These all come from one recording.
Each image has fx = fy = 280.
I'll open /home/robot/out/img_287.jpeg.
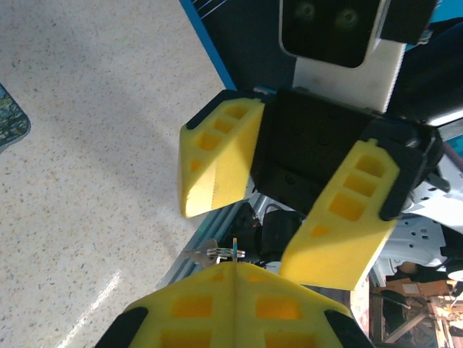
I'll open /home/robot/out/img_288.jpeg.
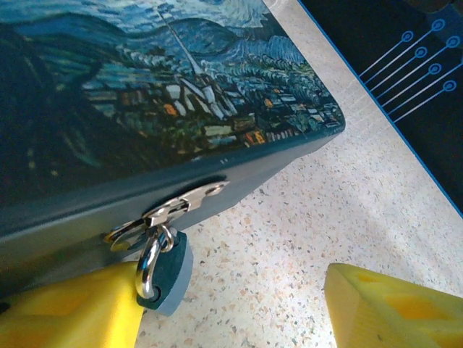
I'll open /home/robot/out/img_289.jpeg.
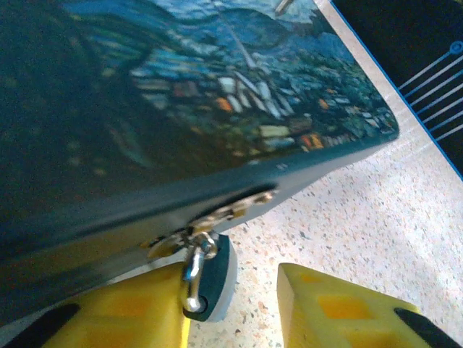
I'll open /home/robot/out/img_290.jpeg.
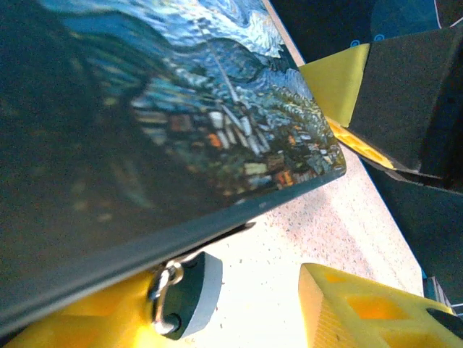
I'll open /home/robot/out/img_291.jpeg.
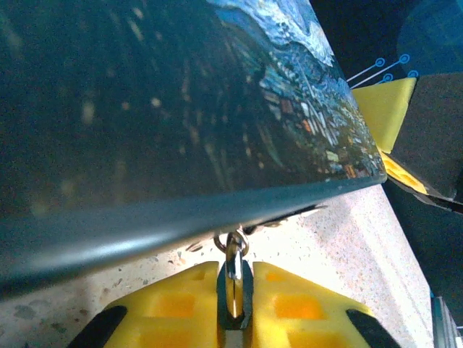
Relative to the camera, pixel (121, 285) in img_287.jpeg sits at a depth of 352 mm.
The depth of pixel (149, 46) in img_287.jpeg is 491 mm.
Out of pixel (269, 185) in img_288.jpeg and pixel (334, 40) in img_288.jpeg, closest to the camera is pixel (269, 185) in img_288.jpeg.
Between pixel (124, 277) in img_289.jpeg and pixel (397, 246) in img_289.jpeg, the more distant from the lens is pixel (397, 246) in img_289.jpeg.
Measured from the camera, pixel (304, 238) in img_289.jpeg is 157 mm away.
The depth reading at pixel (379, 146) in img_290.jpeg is 119 mm.
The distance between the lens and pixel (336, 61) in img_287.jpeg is 131 mm.
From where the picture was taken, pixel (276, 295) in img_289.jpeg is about 127 mm away.
